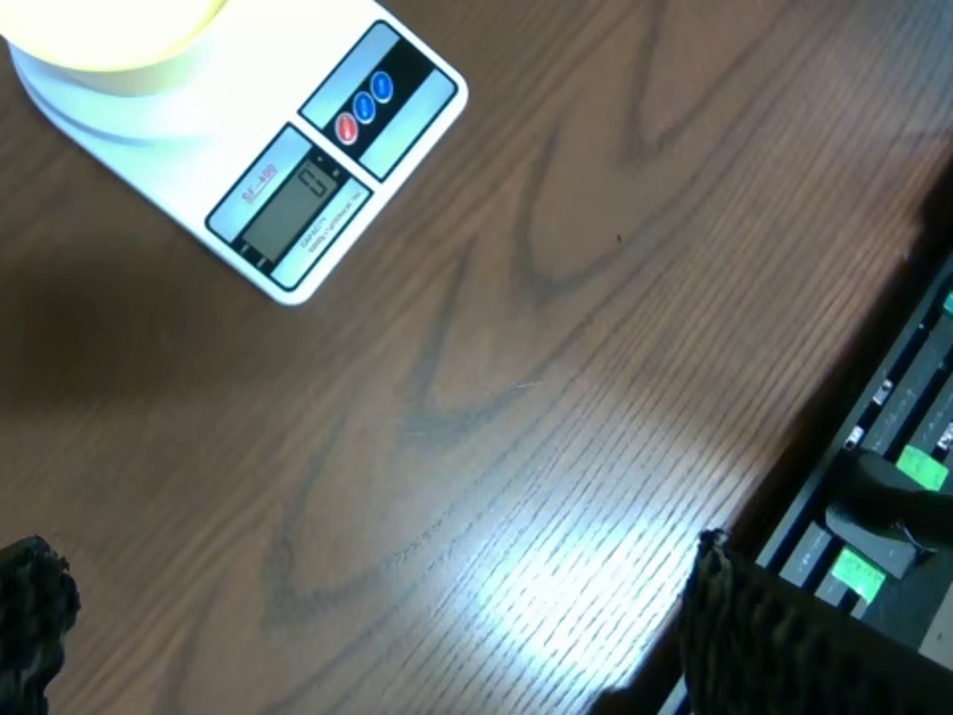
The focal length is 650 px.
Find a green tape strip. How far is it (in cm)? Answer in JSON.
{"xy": [856, 572], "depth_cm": 32.3}
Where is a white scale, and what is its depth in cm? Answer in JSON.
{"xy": [272, 149], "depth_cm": 32.0}
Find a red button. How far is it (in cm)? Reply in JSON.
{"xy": [348, 128], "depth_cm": 32.6}
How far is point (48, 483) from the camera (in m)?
0.319
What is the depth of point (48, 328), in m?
0.326
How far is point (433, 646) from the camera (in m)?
0.320
